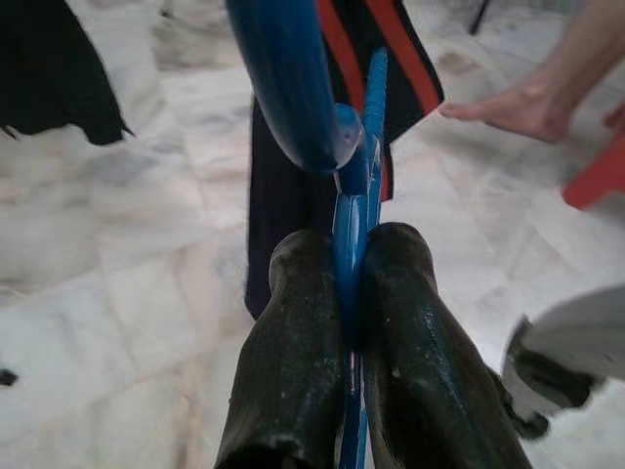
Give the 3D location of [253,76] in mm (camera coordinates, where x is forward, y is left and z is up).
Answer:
(69, 11, 28)

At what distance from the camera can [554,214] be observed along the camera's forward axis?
0.906m

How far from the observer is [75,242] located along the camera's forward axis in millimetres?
903

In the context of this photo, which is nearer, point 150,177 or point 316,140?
point 316,140

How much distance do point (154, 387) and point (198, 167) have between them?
0.513 metres

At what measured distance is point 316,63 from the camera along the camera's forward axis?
0.067 m

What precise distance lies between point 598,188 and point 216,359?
0.888 metres

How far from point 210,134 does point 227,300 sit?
0.453 meters

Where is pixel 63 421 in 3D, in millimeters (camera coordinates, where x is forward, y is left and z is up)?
(747, 477, -348)

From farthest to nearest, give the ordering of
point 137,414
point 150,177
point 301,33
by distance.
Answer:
point 150,177
point 137,414
point 301,33

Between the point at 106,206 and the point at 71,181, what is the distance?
13.3 centimetres

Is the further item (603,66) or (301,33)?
(603,66)

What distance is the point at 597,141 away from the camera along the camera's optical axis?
0.985 m

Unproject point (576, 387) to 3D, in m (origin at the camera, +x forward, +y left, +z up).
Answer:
(0.366, -0.242, -0.138)

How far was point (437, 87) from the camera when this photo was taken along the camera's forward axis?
0.196 meters

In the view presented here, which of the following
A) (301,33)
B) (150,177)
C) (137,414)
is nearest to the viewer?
(301,33)

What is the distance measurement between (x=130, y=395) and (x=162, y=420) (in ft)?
0.274

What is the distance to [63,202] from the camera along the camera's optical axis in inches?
37.43

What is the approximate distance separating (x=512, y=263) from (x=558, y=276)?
0.098m

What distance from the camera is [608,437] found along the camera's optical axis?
71.0 centimetres

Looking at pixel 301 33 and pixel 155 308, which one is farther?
pixel 155 308

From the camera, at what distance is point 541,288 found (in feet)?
2.737

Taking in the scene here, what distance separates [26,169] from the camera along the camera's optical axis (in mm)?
1001
